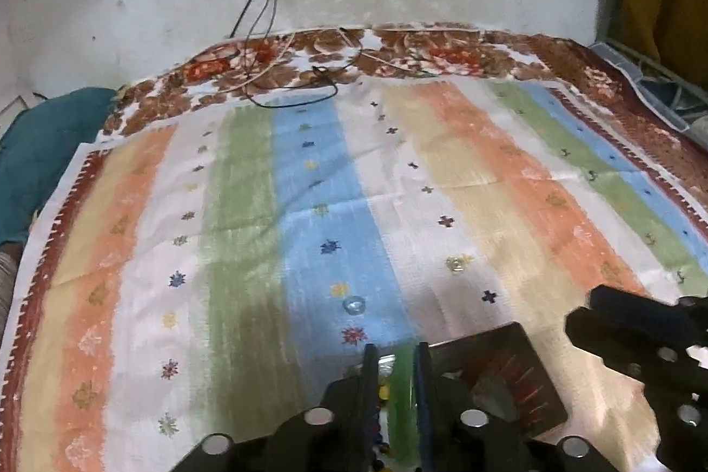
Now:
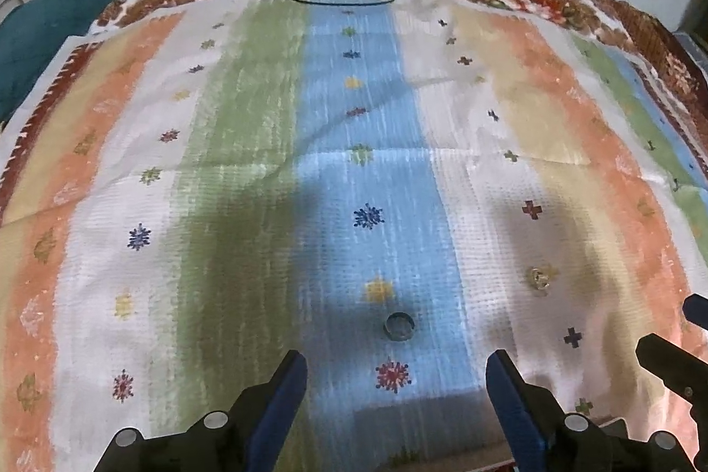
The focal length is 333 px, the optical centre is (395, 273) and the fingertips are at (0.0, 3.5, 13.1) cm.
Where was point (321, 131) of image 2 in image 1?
[292, 200]
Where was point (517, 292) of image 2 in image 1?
[438, 274]
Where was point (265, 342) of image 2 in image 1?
[269, 327]
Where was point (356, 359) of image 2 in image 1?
[328, 329]
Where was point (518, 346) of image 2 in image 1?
[443, 306]
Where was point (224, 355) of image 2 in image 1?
[242, 338]
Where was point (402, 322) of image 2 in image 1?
[357, 304]
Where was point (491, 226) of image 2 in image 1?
[414, 237]
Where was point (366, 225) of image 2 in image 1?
[328, 252]
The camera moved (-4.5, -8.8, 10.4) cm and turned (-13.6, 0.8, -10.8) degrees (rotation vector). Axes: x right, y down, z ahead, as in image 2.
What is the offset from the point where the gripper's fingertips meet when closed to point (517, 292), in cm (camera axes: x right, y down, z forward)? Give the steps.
Match in image 1: (438, 274)
Lens distortion: small
Corrected for the turn = (438, 274) rotated by (13.6, -0.8, 10.8) degrees = (441, 202)
Disparity in y = 202 - 292 = -90 px
Pixels from centre = 202 - 273 = -71 px
Depth = (focal length · move down - pixels from centre · move ahead) / disparity = (333 · (-8.8) - (-71) · 10.4) / (-90) = (-2930.4 - (-738.4)) / (-90) = -2192 / (-90) = 24.4 cm
Right of the camera ≈ 9.3 cm
Down from the camera ≈ 1.4 cm
From the fingertips = (right, down, depth) - fingertips = (9.3, 1.4, 24.4) - (0.0, 3.5, 13.1) = (9.3, -2.1, 11.3) cm
Between the fingers? no
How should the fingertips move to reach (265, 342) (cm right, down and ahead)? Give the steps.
Match in image 1: (269, 327)
Lens distortion: small
Corrected for the turn = (269, 327) rotated by (13.6, -0.8, 10.8) degrees = (263, 223)
Disparity in y = 223 - 342 = -119 px
Pixels from centre = 223 - 273 = -50 px
Depth = (focal length · move down - pixels from centre · move ahead) / disparity = (333 · (-8.8) - (-50) · 10.4) / (-119) = (-2930.4 - (-520)) / (-119) = -2410.4 / (-119) = 20.3 cm
Right of the camera ≈ -8.5 cm
Down from the camera ≈ 4.5 cm
From the fingertips = (right, down, depth) - fingertips = (-8.5, 4.5, 20.3) - (0.0, 3.5, 13.1) = (-8.5, 1.0, 7.2) cm
Between the fingers? no
